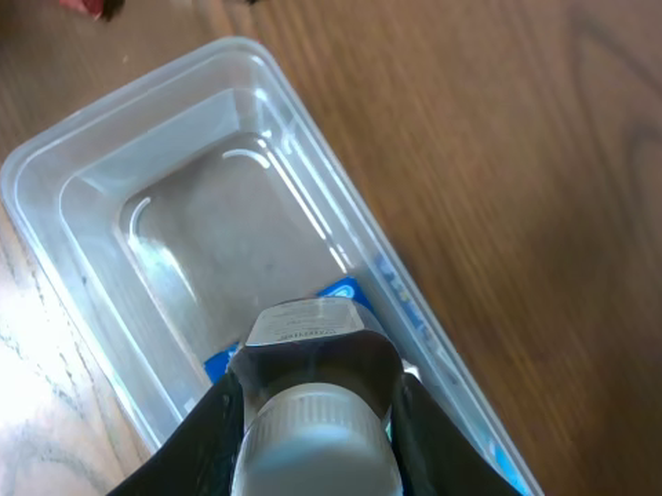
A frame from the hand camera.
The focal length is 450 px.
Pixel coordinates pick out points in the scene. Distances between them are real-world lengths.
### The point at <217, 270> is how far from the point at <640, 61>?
34 centimeters.

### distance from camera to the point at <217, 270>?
29 centimeters.

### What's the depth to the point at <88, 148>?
20 centimeters.

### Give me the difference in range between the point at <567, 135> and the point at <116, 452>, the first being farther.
5 centimeters.

